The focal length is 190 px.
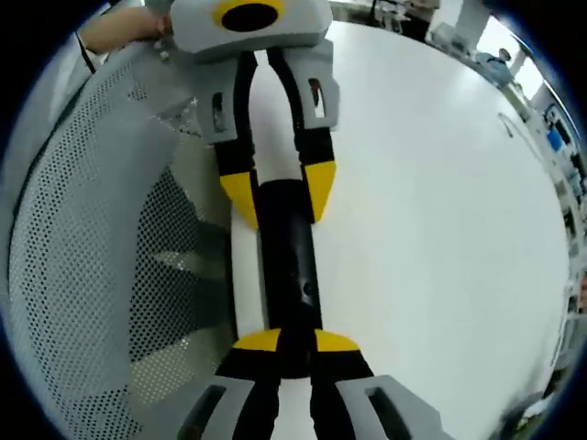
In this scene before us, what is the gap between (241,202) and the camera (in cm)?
12.5

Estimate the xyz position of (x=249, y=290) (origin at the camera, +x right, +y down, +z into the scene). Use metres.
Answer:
(-0.034, 0.041, 0.142)

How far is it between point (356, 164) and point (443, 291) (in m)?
0.146

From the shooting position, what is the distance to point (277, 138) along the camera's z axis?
170 millimetres

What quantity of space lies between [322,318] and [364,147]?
16.2 cm

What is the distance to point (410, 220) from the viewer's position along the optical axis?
152 millimetres

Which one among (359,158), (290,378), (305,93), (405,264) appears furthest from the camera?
(359,158)

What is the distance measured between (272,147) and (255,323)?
0.505 feet

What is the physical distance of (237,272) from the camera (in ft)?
0.473

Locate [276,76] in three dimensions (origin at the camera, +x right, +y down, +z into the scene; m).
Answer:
(-0.025, -0.222, 0.199)

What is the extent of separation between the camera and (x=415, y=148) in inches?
6.66

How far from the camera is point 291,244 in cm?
13.1

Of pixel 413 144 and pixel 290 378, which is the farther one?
pixel 413 144

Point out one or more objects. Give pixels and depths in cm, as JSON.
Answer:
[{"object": "table", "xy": [440, 229], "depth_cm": 14.9}, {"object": "remote control", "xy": [289, 266], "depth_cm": 12.7}]

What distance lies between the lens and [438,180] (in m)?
0.160

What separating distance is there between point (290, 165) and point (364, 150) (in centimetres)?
7.5

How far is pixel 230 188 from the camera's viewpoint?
0.118m

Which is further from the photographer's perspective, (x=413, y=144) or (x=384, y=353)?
(x=413, y=144)
